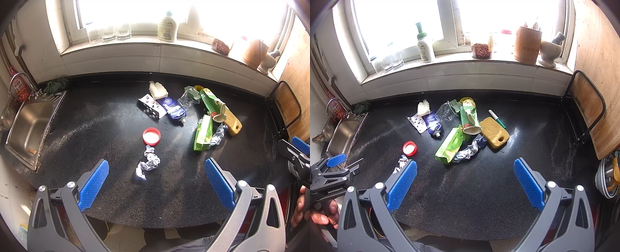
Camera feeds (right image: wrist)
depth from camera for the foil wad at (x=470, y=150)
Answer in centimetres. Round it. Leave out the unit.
34

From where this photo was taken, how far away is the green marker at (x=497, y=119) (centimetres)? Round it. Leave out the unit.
41

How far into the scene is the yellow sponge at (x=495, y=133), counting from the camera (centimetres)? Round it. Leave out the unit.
36

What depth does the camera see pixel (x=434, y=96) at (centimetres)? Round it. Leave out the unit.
51

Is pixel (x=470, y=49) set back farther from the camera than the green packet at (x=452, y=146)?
Yes

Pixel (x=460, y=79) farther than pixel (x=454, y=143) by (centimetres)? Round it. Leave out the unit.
11

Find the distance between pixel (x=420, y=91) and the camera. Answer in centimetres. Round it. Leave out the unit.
51

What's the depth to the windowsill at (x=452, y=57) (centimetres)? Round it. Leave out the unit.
40

